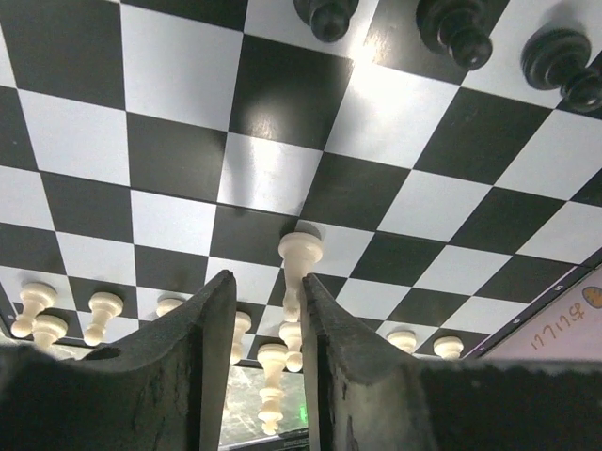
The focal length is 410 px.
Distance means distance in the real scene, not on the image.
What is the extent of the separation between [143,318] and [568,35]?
0.21 metres

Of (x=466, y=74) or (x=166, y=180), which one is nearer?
(x=466, y=74)

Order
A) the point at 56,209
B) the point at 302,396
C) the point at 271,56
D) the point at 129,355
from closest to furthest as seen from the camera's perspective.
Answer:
1. the point at 129,355
2. the point at 271,56
3. the point at 56,209
4. the point at 302,396

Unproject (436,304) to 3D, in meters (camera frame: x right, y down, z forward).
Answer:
(0.067, 0.040, 0.204)

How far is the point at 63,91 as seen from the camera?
0.12 m

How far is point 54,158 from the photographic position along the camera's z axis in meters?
0.14

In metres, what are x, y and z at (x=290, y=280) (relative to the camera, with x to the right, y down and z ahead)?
(-0.005, 0.022, 0.162)

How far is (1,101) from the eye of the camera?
119 millimetres

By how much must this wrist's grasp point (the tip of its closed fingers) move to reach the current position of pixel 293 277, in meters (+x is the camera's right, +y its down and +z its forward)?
(0.009, 0.002, 0.012)

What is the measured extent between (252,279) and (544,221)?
12.2cm

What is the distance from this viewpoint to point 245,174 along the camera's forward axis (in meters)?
0.14

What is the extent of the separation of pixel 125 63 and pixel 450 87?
92 millimetres

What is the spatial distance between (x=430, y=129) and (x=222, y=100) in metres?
0.07

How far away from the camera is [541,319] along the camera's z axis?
8.91 inches

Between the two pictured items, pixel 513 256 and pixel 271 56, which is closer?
pixel 271 56

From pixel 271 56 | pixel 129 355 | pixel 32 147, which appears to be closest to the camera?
pixel 129 355

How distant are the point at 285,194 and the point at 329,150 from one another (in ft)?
0.08

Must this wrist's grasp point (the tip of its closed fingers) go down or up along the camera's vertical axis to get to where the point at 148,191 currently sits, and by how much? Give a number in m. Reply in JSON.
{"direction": "up", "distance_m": 0.031}

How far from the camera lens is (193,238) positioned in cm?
16.5

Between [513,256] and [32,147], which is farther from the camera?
[513,256]

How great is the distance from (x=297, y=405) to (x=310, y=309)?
284 millimetres

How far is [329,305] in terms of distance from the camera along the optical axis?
4.20 inches

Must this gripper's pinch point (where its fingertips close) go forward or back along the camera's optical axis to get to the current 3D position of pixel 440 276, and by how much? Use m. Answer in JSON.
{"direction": "forward", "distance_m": 0.037}

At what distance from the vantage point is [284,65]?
11.2 centimetres

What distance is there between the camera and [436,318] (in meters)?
0.21

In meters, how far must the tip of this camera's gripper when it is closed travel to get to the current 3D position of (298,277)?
0.02

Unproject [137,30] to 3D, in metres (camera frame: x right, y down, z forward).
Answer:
(-0.043, -0.051, 0.104)
